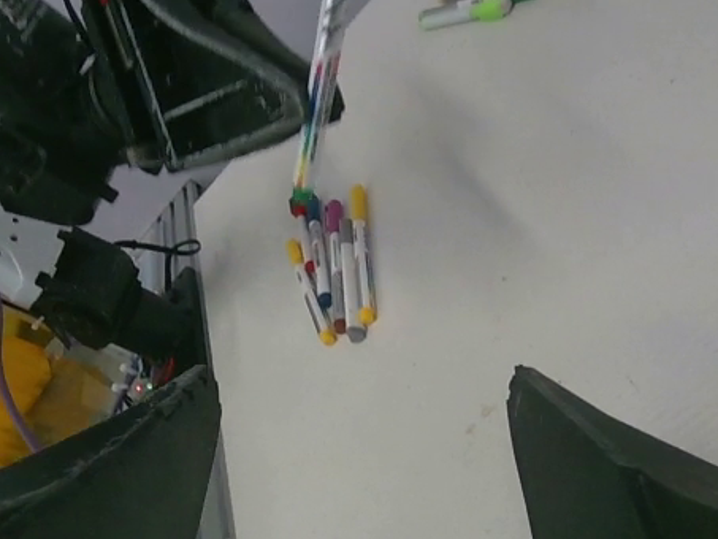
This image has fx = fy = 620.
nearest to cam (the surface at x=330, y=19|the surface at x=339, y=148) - The surface at x=330, y=19
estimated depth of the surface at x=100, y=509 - 8 cm
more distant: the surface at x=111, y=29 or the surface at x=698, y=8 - The surface at x=698, y=8
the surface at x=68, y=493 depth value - 7 cm
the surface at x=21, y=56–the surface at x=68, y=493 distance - 32 cm
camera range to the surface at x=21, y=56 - 32 cm
